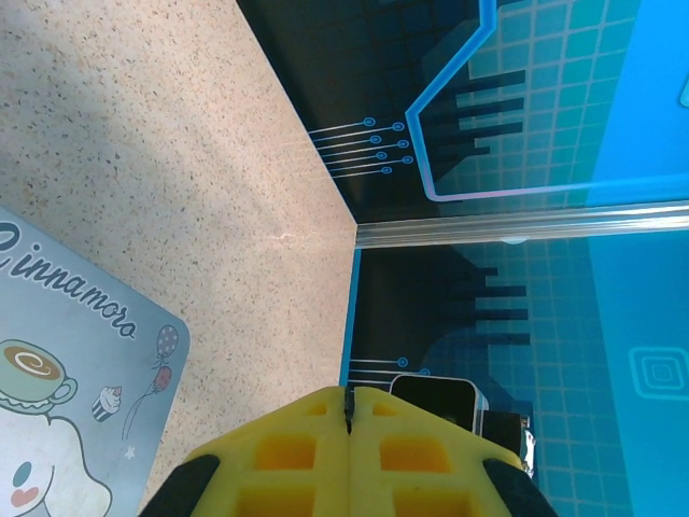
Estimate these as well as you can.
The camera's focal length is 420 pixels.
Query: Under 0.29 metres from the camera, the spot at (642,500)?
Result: No
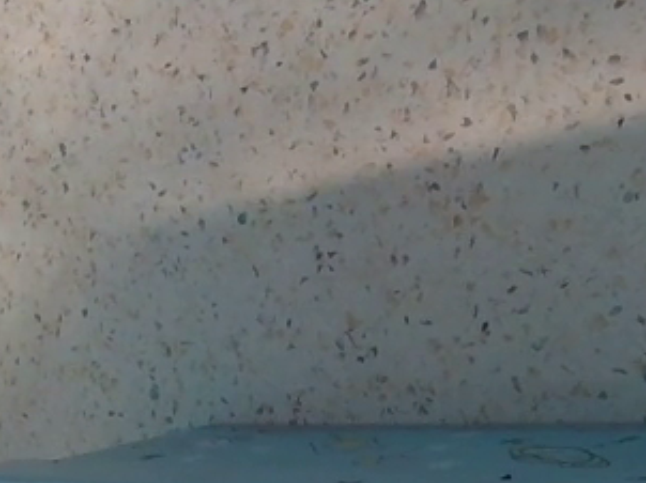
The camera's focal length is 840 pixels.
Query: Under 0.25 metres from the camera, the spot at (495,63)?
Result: Yes
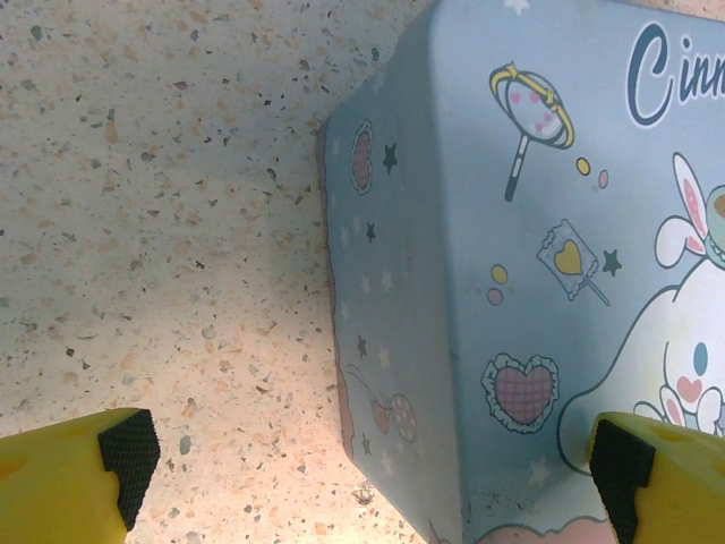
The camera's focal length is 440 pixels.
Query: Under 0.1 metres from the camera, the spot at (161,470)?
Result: No
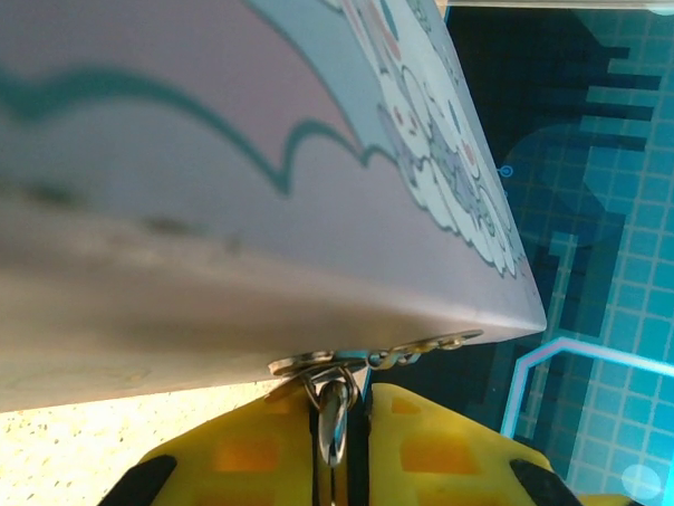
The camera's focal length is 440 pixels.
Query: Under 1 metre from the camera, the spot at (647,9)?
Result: Yes
